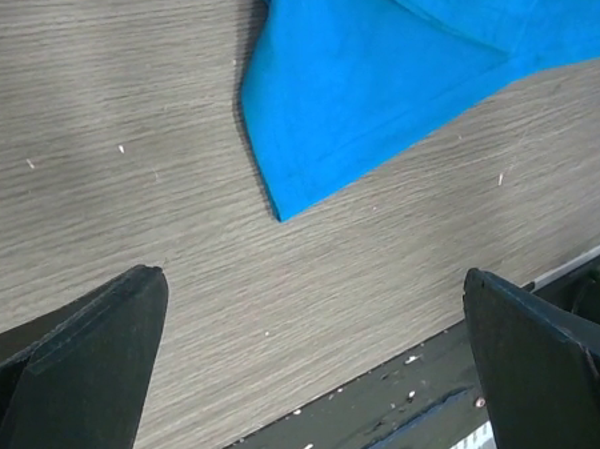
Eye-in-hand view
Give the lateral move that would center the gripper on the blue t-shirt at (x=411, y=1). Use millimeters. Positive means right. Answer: +49
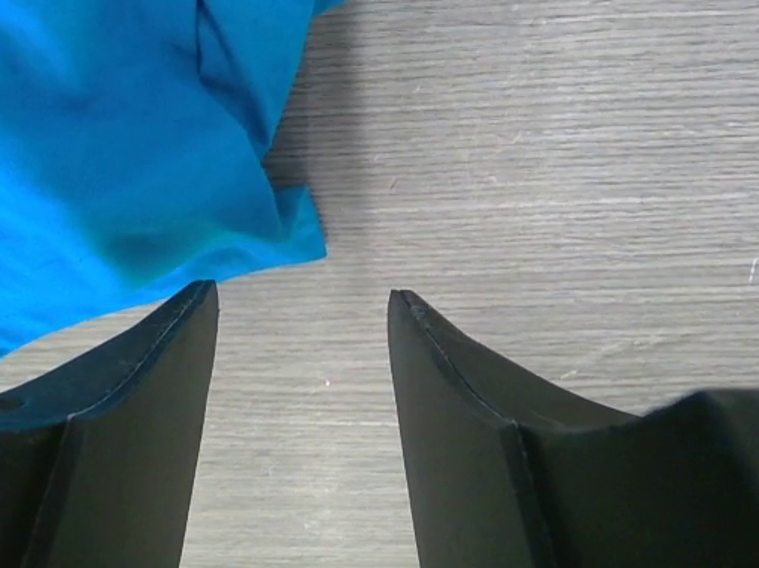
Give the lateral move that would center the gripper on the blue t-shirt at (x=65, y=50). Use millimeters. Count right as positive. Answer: -49
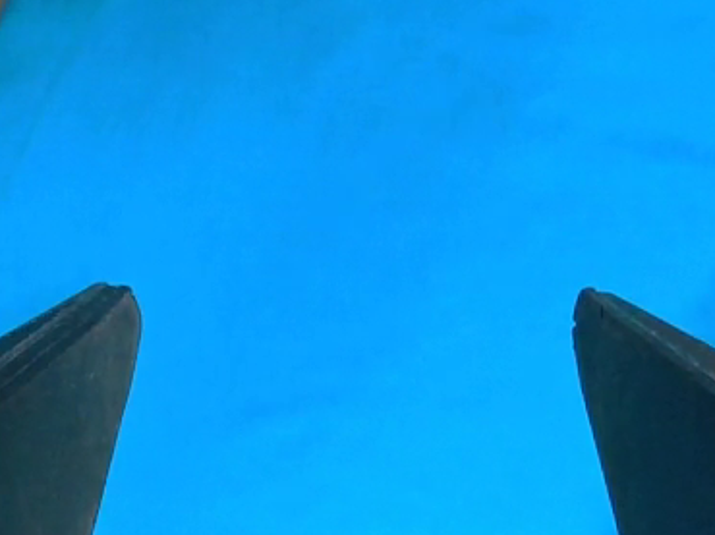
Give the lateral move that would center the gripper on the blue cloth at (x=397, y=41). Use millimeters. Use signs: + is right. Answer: +13
